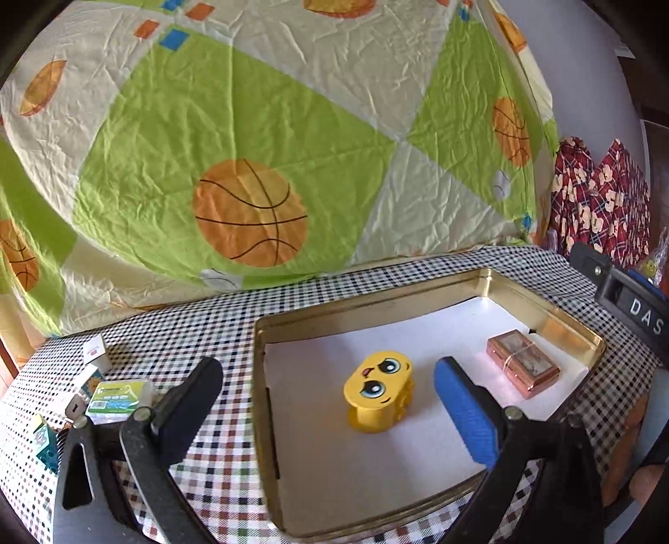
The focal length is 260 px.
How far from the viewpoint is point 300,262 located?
1.237ft

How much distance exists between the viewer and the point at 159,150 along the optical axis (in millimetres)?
253

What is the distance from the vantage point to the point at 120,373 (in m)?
0.234

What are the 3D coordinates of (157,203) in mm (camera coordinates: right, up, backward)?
(-234, 113, -283)

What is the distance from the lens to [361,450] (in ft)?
0.491

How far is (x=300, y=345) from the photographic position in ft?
0.833

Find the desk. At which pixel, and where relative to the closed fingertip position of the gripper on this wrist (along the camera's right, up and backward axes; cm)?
[218,330], offset (-14.4, -2.4, -18.5)

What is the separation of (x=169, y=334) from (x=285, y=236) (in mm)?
219

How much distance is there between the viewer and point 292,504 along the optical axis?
0.381ft

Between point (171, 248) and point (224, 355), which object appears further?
point (171, 248)

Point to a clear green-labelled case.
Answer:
(119, 397)

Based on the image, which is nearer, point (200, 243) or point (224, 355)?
point (224, 355)

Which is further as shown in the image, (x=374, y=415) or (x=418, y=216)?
(x=418, y=216)

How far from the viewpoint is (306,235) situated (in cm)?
35.8

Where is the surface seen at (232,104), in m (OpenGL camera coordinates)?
(-0.124, 0.239, -0.260)

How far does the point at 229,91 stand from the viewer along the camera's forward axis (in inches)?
9.83

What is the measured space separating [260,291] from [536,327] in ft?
1.290

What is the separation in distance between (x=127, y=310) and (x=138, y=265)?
9.8 centimetres

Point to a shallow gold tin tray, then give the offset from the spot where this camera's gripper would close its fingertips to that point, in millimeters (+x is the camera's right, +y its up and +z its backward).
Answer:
[376, 299], offset (51, 21, -131)

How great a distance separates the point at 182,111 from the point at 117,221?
0.182 meters

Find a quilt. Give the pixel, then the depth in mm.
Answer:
(250,146), 291 mm
